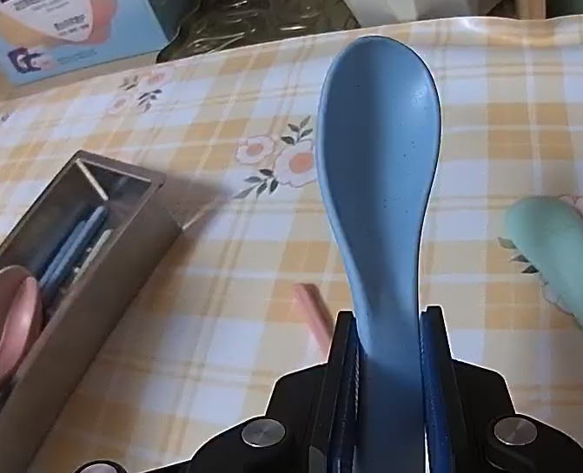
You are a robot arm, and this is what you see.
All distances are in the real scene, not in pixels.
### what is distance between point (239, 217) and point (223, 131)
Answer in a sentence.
The estimated distance from point (223, 131) to point (239, 217) is 86 millimetres.

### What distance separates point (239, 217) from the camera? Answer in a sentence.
The camera is separated from point (239, 217) by 314 millimetres.

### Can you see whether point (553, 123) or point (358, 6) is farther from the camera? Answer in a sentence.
When point (553, 123) and point (358, 6) are compared by camera distance, the farther is point (358, 6).

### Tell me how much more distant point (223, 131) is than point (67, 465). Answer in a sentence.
The difference in camera distance, point (223, 131) minus point (67, 465), is 124 millimetres.

